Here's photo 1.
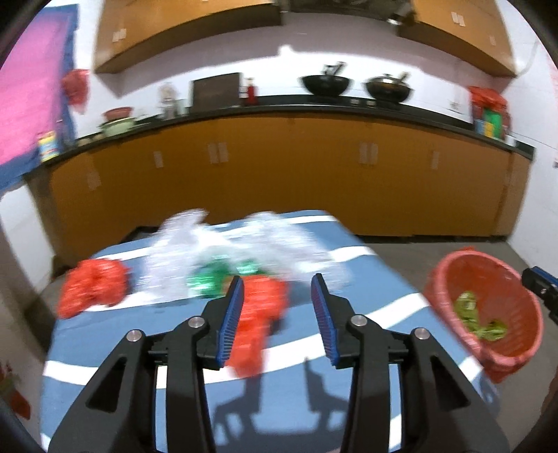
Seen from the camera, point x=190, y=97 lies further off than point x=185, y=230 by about 41.5 in.
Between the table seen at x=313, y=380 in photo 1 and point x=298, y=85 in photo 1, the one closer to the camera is the table seen at x=313, y=380 in photo 1.
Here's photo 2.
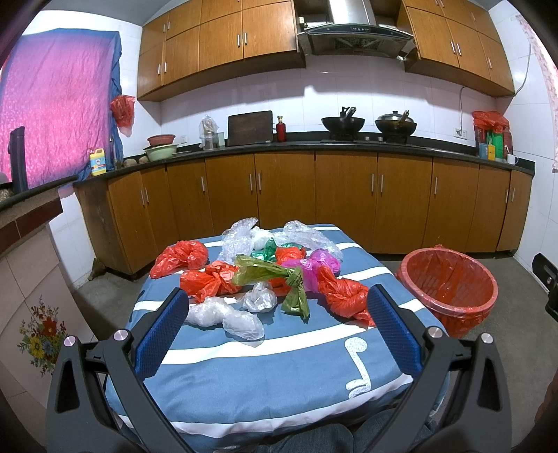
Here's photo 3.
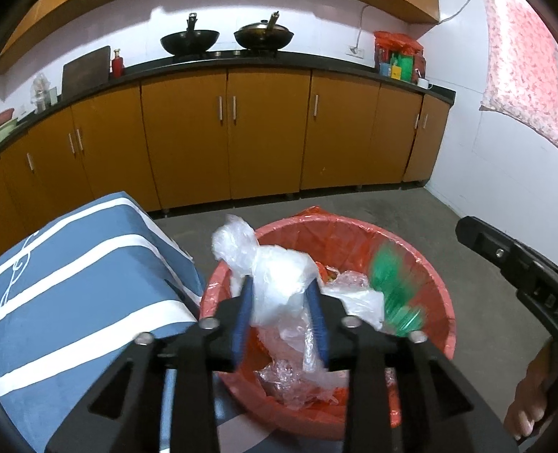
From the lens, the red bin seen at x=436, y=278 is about 8.8 in away.
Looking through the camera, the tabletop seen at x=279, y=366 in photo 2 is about 9.8 in away.
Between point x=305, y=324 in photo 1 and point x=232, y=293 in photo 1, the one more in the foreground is point x=232, y=293 in photo 1.
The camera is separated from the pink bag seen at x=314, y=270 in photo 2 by 14.7 in.
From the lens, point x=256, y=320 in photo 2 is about 12.1 in away.
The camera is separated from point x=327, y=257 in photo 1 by 11.5 in.
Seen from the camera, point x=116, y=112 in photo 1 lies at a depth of 47.6 in.
